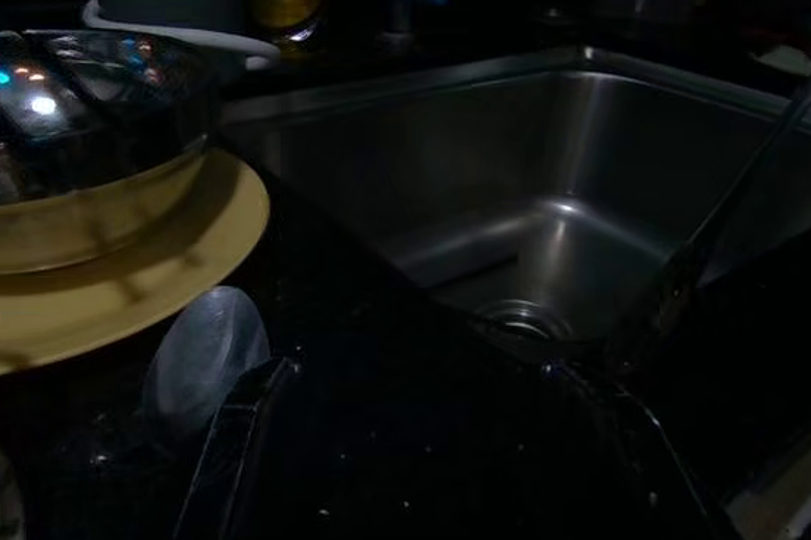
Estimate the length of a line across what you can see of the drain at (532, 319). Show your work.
Real span ≈ 8.9 cm
Endpoints: (489, 302), (569, 334)
Span in pixels = √((569 − 489)² + (334 − 302)²) = 86 px
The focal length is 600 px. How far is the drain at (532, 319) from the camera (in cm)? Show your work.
Distance = focal length × real span / span in pixels = 600 × 8.9 / 86 = 62.1 cm
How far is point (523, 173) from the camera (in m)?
0.732
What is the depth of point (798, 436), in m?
0.198
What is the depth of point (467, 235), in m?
0.711
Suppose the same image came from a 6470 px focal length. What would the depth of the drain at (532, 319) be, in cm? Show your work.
Distance = focal length × real span / span in pixels = 6470 × 8.9 / 86 = 669.6 cm
